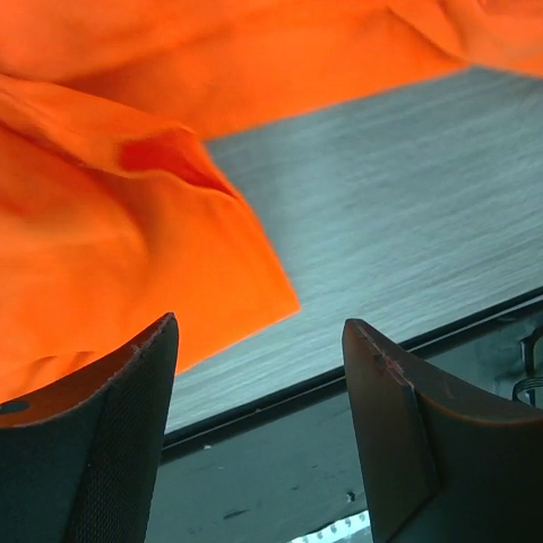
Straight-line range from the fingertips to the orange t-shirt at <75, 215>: 9.7 centimetres.
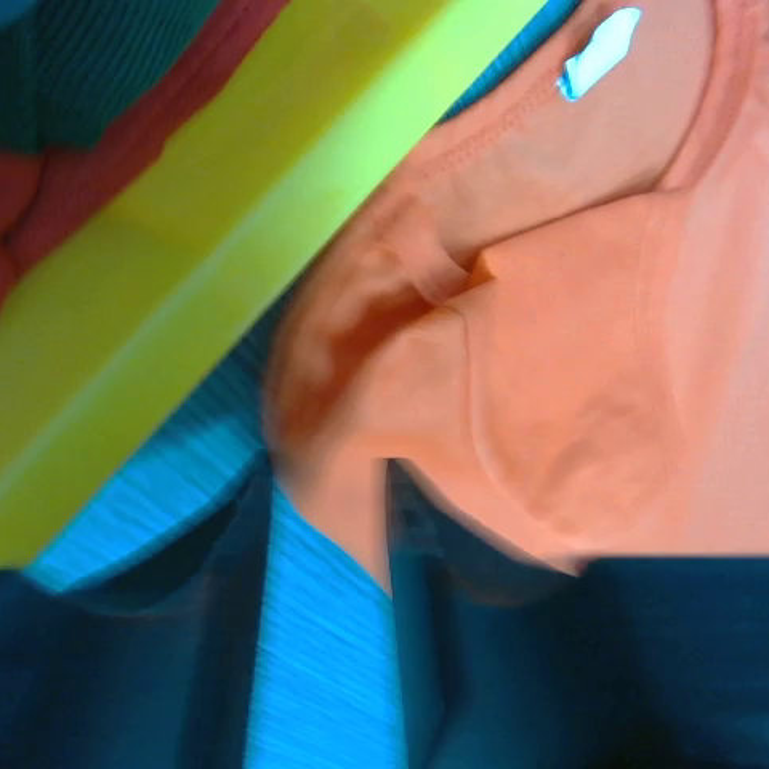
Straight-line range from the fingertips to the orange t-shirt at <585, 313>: 13.4 centimetres.
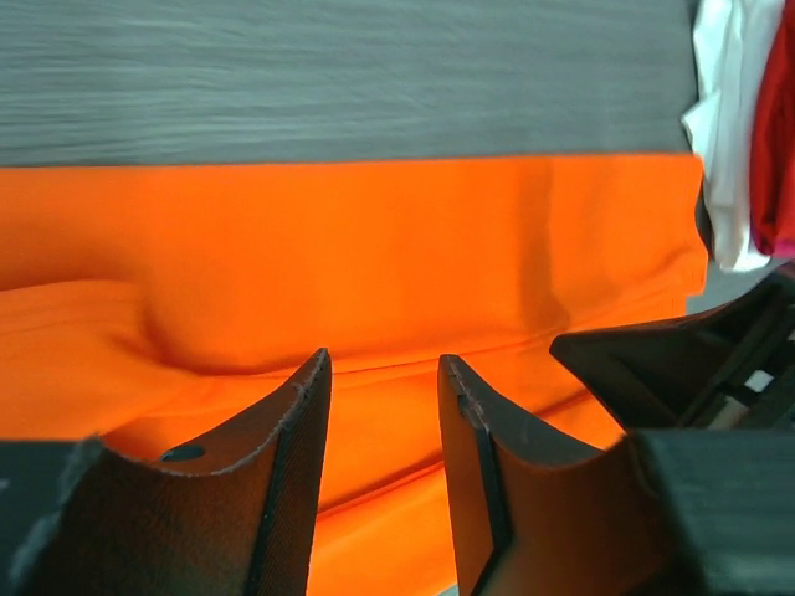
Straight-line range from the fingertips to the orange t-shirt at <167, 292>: 10.4 centimetres.
